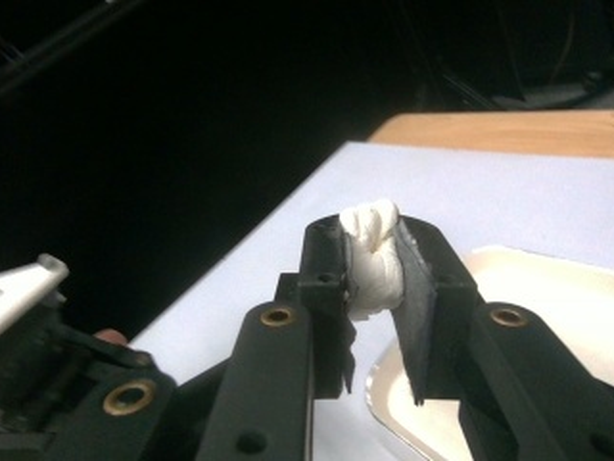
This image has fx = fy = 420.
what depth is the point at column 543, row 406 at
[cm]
~5cm
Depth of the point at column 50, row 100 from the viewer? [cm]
~90cm
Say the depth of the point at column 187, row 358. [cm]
~44cm
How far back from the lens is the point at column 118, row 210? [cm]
~99cm
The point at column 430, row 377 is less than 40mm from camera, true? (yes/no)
no
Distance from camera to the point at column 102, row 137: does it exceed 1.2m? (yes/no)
no
